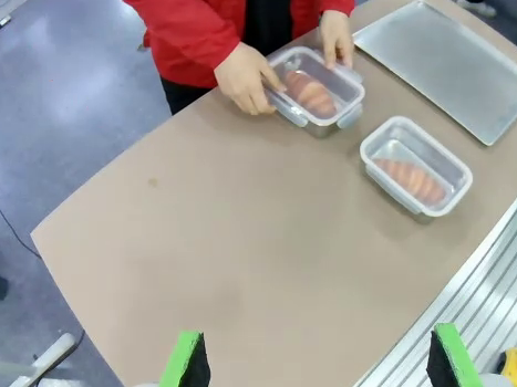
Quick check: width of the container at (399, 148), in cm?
19.5 centimeters

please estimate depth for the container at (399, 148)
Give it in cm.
75.8 centimeters

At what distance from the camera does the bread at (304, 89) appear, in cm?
75.0 centimeters

